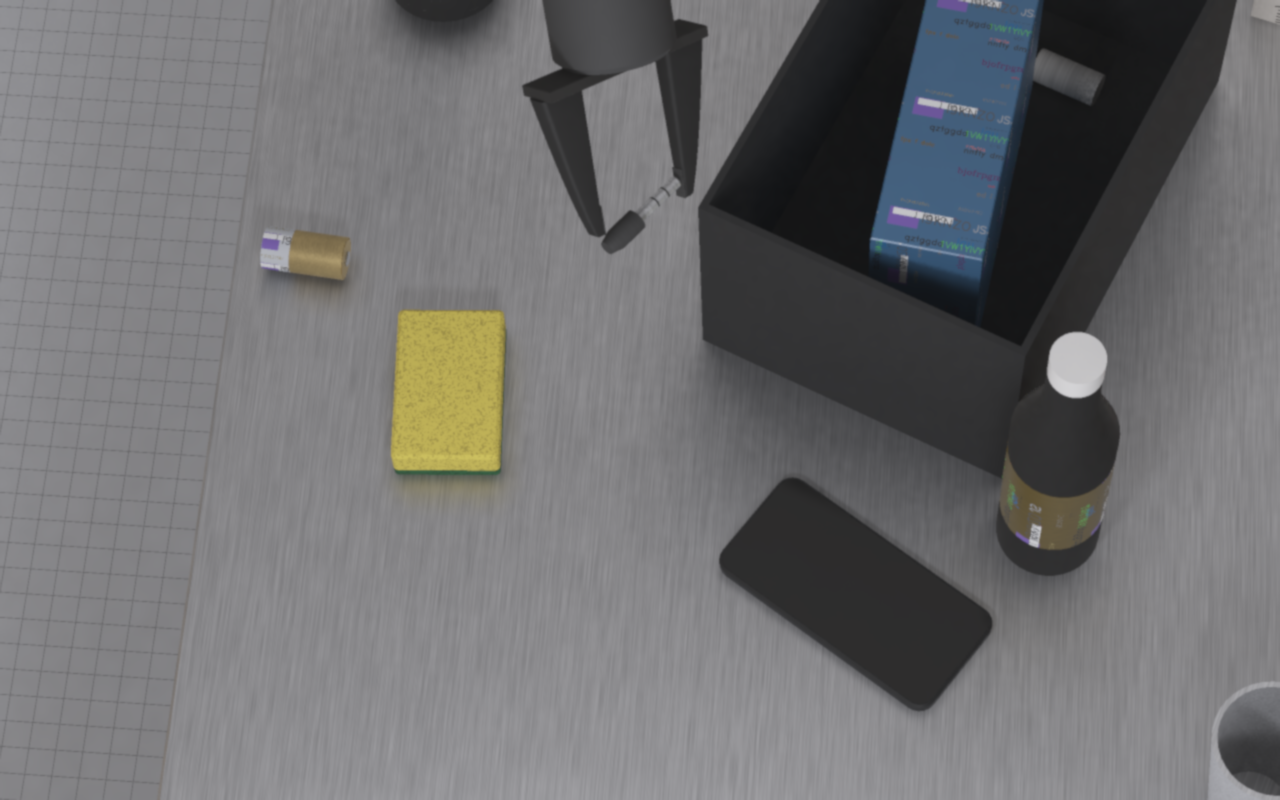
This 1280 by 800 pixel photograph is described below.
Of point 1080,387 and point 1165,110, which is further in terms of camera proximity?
point 1165,110

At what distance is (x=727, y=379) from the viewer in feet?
7.124

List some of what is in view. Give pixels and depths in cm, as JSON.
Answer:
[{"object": "sponge", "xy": [449, 392], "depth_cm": 214.5}, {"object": "phone", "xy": [856, 593], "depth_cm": 210.3}]

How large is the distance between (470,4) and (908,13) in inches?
10.67

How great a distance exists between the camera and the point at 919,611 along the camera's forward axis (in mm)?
2098

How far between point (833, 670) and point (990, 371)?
20.2 centimetres

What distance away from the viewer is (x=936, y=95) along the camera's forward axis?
6.744ft

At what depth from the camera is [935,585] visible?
2104 millimetres

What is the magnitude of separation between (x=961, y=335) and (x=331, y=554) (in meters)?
0.399

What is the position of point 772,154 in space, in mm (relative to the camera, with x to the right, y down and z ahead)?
(77, -142, 2120)

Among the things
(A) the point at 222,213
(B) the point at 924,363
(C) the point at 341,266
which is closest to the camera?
(B) the point at 924,363

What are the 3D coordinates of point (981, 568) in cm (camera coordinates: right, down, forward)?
(19.7, 9.7, 211.6)

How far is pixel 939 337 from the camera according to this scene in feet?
6.618

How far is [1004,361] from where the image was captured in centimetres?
200.2

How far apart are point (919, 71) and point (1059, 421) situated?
234mm

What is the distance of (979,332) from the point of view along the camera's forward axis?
1.991 m

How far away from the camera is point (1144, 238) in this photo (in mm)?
2202

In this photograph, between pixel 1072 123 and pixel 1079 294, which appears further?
pixel 1072 123
